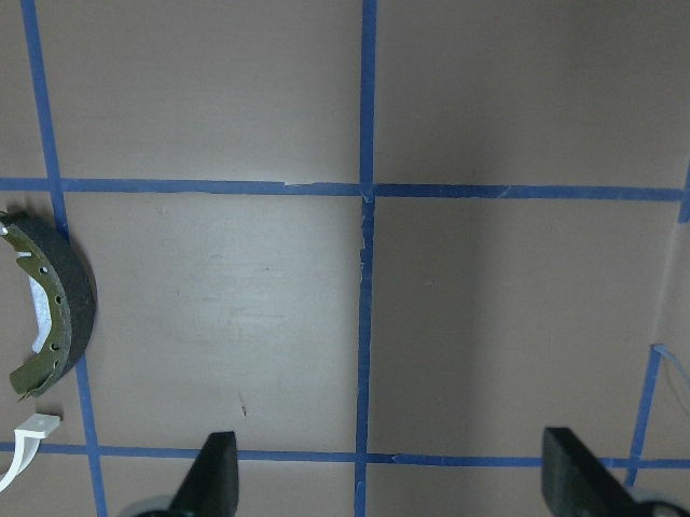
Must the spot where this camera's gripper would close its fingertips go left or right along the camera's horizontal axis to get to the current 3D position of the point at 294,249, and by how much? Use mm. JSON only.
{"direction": "left", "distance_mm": 54}

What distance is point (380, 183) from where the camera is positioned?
0.380 metres

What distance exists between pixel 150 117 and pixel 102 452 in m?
0.302

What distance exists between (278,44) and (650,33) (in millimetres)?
260

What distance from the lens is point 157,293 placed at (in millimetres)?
409

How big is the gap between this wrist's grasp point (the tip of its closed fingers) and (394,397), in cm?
27.8

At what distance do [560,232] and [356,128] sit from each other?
0.578ft

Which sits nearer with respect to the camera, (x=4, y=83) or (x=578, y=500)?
(x=578, y=500)

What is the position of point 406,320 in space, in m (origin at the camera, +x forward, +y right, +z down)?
(0.411, 0.049, 0.049)

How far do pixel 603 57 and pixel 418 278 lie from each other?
20.6 centimetres

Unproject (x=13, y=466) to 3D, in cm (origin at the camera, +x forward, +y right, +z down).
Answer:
(43.5, -29.3, 18.1)

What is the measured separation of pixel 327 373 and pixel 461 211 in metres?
0.175

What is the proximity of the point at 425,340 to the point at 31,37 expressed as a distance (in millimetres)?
374

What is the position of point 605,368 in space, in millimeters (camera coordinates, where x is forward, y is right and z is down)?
(419, 216, 91)

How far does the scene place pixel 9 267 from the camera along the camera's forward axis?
0.405 metres

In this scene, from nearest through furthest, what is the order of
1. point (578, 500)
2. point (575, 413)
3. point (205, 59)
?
point (578, 500) → point (205, 59) → point (575, 413)

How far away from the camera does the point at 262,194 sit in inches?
15.11

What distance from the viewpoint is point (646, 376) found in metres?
0.420

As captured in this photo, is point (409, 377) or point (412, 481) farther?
point (412, 481)

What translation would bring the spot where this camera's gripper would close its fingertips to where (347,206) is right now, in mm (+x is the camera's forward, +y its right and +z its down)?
(225, -13, -99)

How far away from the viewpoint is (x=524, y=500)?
457 mm

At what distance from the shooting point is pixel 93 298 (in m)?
0.411

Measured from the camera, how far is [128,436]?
1.468 feet

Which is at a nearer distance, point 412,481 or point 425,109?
point 425,109

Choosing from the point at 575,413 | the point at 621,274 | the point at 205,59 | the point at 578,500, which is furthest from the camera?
the point at 575,413

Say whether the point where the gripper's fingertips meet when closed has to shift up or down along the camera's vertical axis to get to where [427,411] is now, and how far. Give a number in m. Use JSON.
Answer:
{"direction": "down", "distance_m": 0.074}

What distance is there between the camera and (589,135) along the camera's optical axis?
1.203 ft
